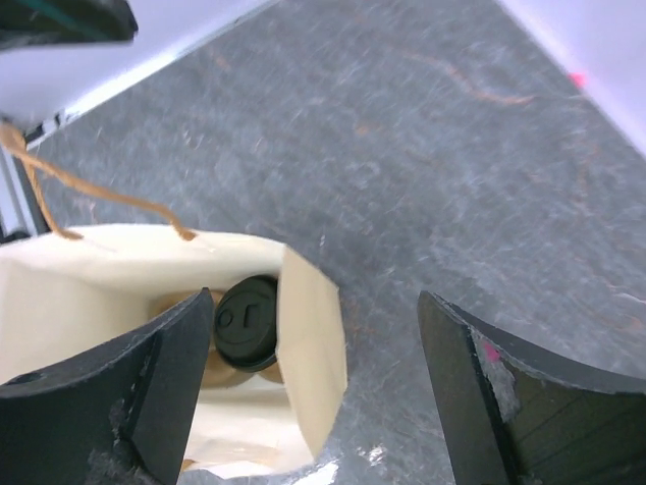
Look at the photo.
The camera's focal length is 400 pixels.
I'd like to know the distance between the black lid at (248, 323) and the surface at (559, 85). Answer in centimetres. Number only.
49.0
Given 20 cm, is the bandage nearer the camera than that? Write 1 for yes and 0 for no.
Bandage not visible
